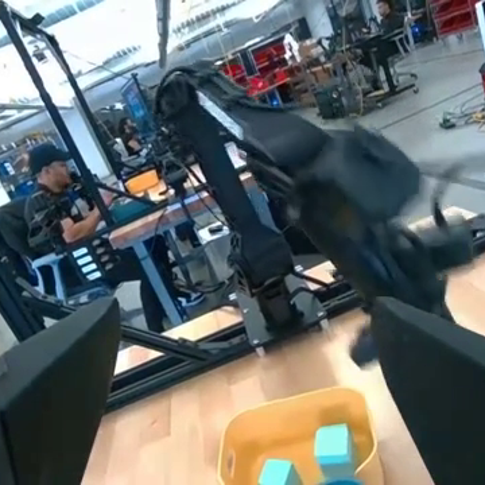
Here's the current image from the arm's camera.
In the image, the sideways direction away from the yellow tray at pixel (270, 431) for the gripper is left.
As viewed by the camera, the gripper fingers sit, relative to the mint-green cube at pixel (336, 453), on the left.
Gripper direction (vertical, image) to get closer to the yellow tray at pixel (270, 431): down.
